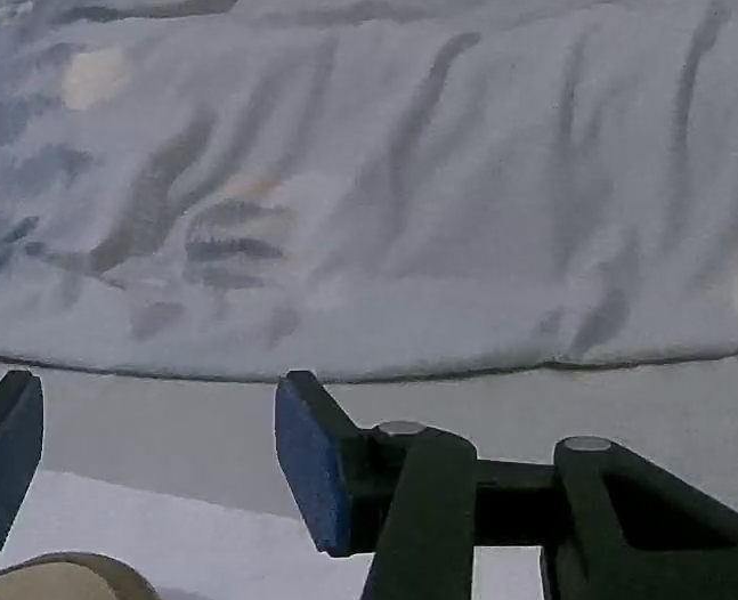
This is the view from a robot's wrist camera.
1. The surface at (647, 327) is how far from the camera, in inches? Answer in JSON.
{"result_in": 22.7}
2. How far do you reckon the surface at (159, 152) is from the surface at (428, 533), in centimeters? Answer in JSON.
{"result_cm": 69.0}
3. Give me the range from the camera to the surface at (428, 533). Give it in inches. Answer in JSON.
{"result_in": 3.1}
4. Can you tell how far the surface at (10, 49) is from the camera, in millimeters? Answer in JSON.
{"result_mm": 870}
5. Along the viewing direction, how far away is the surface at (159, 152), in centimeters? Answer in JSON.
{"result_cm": 72.4}
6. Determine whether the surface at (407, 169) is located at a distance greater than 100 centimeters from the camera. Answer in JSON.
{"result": false}
